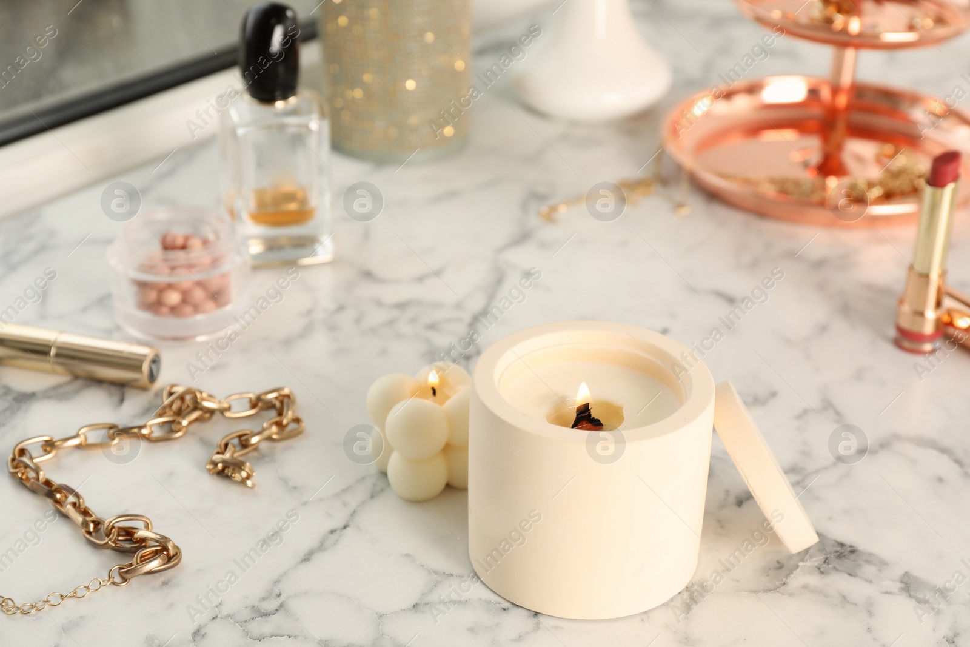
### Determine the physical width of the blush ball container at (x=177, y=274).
6.1 cm

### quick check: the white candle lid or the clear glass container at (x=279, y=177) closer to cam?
The white candle lid

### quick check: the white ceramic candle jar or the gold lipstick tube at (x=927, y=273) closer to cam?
The white ceramic candle jar

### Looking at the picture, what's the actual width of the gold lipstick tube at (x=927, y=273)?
1.6 cm

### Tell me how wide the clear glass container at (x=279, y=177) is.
5.0 cm

